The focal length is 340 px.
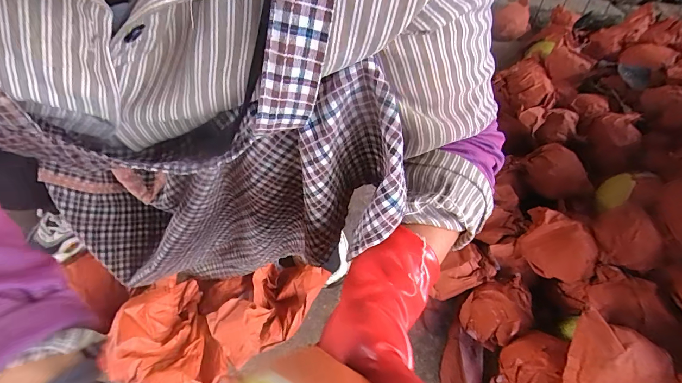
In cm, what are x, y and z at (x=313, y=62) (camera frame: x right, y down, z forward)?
(-1.3, -6.3, 16.9)

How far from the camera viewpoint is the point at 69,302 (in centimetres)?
21.4

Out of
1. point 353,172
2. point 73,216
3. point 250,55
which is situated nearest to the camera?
point 250,55

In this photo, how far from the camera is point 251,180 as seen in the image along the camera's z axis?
293 mm

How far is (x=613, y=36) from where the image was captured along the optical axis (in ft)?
2.818

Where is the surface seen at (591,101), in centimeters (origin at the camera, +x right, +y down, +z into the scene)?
(54.0, -19.5, 74.4)

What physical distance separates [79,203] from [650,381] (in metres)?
0.685

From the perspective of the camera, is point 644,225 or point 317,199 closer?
point 317,199

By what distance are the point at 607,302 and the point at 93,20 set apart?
665 mm

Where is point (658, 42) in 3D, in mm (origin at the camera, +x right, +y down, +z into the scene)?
(858, -404, 930)

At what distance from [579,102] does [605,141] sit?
13.6cm

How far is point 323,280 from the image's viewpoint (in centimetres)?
55.6

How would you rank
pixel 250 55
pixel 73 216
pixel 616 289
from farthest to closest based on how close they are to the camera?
pixel 616 289, pixel 73 216, pixel 250 55

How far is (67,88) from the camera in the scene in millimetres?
191

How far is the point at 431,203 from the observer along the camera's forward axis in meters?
0.257

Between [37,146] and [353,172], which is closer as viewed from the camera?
[37,146]

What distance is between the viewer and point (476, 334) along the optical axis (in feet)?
1.794

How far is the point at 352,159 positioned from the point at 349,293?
0.349 ft

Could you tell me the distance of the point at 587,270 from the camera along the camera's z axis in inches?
19.98

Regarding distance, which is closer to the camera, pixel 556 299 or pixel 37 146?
pixel 37 146

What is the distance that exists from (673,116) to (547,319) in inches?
22.60

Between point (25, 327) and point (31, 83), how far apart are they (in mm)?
132

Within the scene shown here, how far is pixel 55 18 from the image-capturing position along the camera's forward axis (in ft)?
0.541
